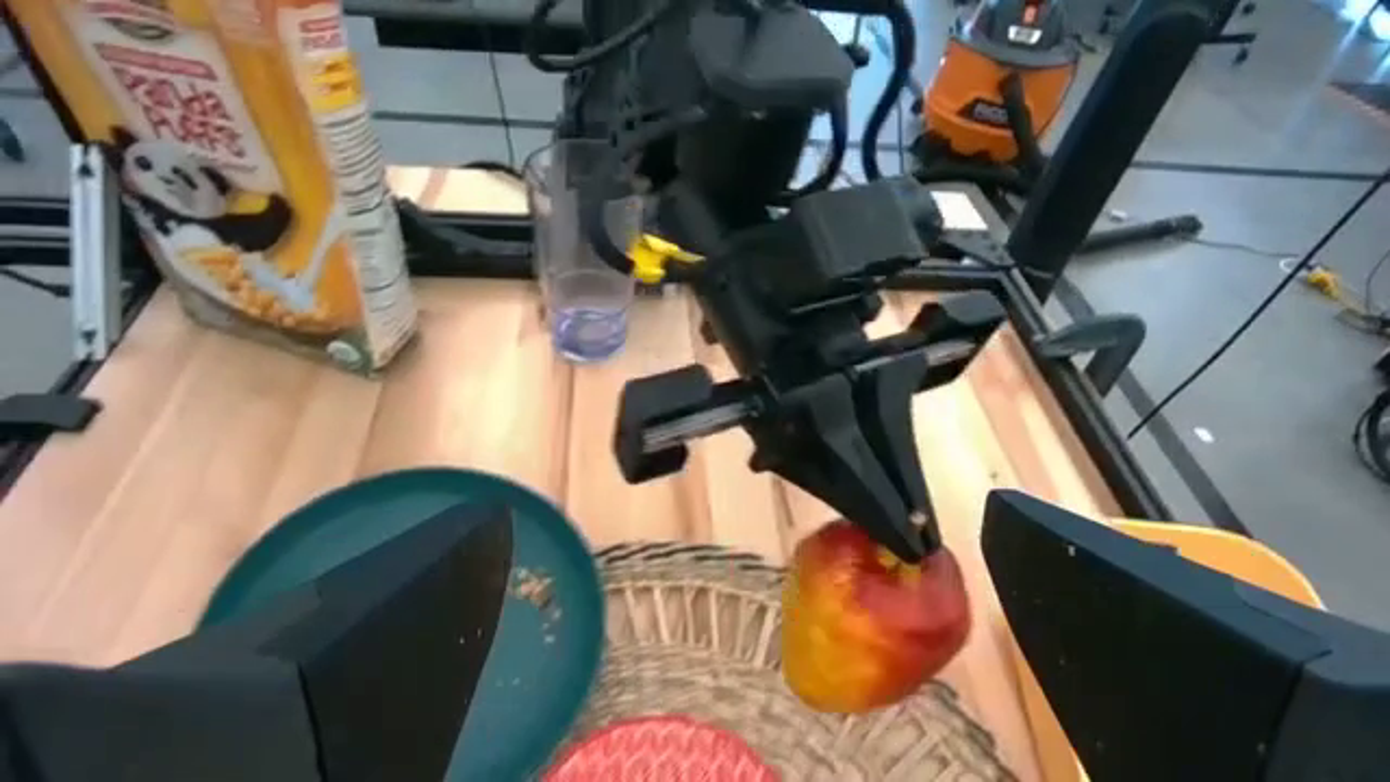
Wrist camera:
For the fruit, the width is 7cm.
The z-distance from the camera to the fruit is 26cm.
